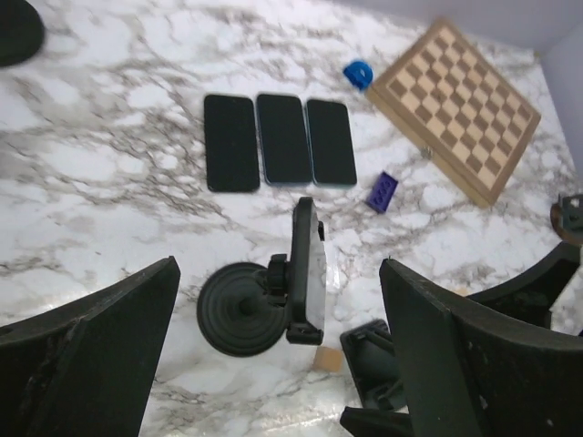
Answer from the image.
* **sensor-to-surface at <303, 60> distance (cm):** 58.6
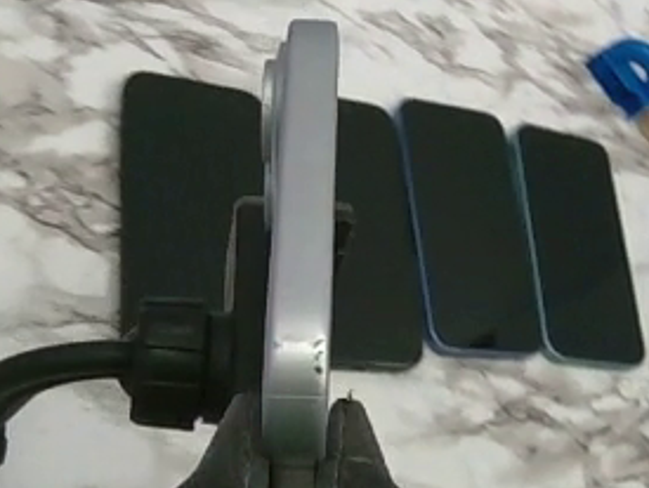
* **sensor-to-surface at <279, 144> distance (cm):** 12.8
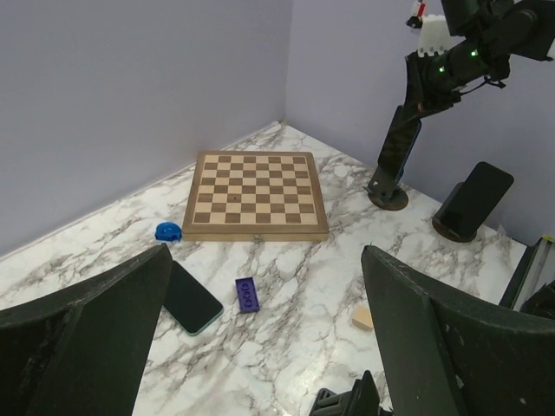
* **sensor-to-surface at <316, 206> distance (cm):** 73.1
